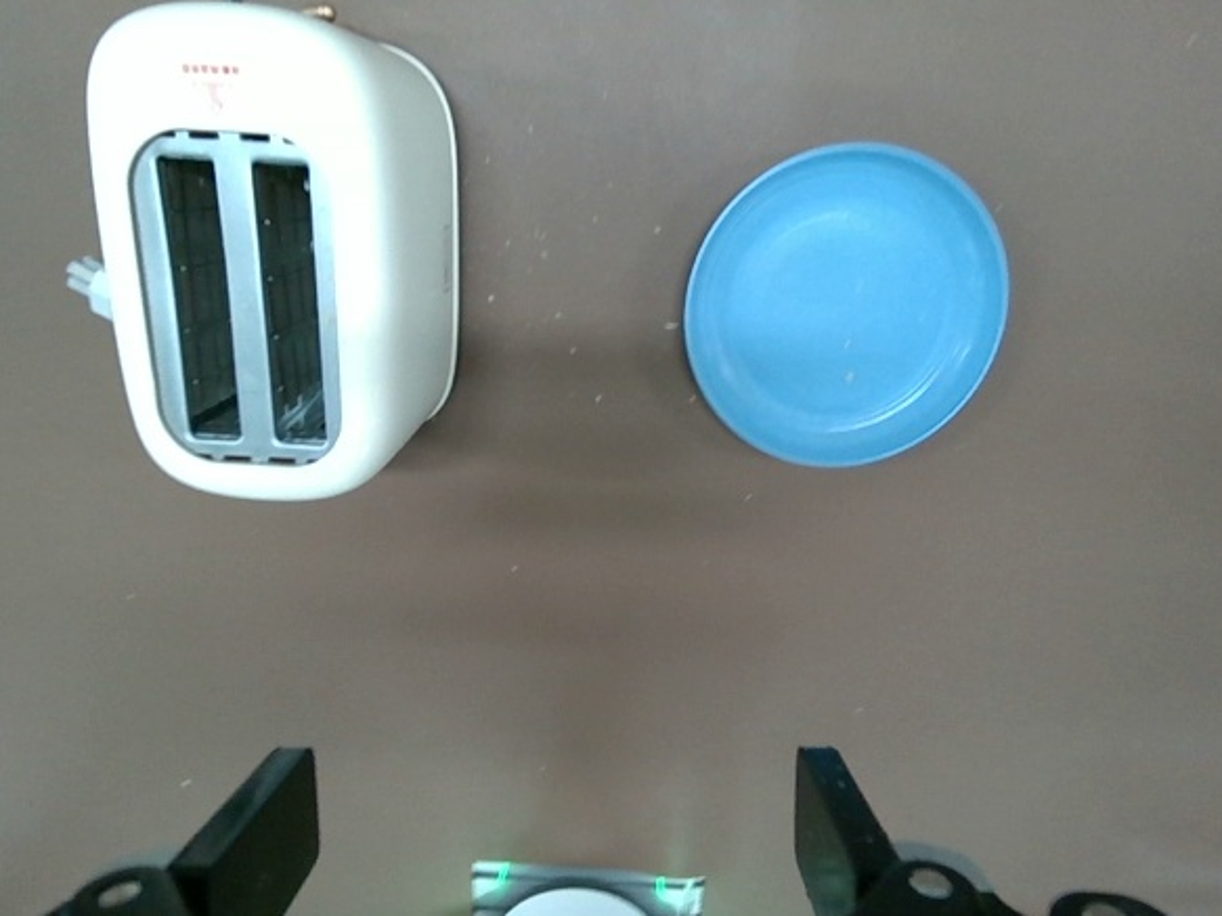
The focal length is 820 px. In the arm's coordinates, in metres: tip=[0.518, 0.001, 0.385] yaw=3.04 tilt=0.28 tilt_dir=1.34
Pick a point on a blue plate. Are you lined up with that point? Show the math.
Blue plate: at (843, 323)
Where the gripper would land: (614, 336)
Offset right in the image ≈ 0.147 m
Offset up in the image ≈ 0.007 m
Image right, in the arm's axes = (cos(yaw), sin(yaw)) = (cos(3.04), sin(3.04)) = (-0.995, 0.101)
Image up, in the arm's axes = (-sin(yaw), cos(yaw)) = (-0.101, -0.995)
Move = offset right × image right + offset up × image up = 0.147 × (-0.995, 0.101) + 0.007 × (-0.101, -0.995) = (-0.147, 0.008) m
Target = tip + move = (0.518, 0.001) + (-0.147, 0.008) = (0.371, 0.009) m
Distance to move = √((-0.147)² + 0.008²) = 0.147 m
Lined up (within 0.02 m)? 0.147 ≥ 0.02, so no
